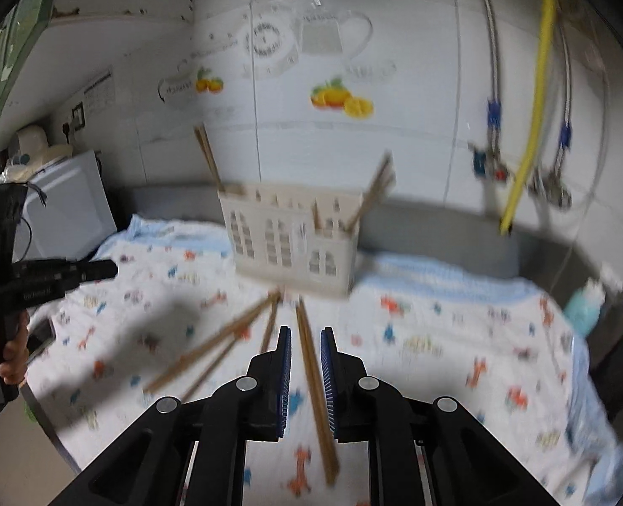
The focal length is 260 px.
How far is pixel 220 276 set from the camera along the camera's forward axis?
1.385 ft

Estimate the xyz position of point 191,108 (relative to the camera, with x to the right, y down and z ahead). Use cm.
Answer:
(-23.5, -29.4, 41.9)

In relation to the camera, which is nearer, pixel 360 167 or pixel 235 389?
pixel 235 389

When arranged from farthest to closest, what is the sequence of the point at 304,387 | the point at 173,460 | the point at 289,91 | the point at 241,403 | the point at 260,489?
the point at 289,91 > the point at 304,387 > the point at 260,489 > the point at 241,403 > the point at 173,460

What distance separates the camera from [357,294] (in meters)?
0.385

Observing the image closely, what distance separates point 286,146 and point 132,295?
379 mm

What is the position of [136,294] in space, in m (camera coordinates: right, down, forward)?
(-0.308, 0.068, 0.377)

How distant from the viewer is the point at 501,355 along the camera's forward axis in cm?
26.7

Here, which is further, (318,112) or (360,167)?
(360,167)

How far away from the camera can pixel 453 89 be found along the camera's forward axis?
295 mm

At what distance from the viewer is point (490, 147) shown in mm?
297

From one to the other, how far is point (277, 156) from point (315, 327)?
300mm

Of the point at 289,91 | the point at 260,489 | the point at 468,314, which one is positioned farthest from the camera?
the point at 289,91

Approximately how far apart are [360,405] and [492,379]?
11.77 inches

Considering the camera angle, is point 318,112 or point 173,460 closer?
point 173,460

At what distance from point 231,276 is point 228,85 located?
0.349 metres

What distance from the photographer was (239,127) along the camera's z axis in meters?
0.425

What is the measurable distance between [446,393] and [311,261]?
0.793 ft

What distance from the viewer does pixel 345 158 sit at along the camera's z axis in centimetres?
41.1

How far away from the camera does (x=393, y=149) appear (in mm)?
380

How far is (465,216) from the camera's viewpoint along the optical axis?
1.230ft

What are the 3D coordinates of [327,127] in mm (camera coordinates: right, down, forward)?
(28, -206, 390)

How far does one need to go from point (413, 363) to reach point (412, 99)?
37.3cm
